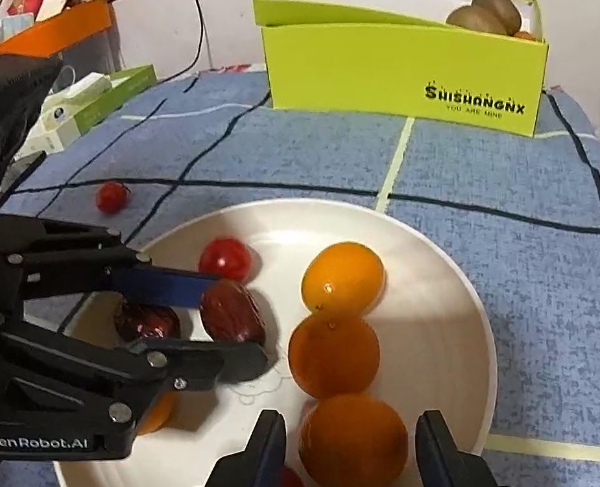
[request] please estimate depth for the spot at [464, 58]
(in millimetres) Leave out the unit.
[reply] 306
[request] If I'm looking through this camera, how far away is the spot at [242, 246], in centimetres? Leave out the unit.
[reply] 20.1
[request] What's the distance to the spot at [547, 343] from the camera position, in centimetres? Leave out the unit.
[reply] 15.6
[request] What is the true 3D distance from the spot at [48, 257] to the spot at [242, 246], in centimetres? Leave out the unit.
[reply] 9.5
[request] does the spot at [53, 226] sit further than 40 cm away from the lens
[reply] no
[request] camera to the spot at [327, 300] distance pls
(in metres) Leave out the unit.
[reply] 0.165
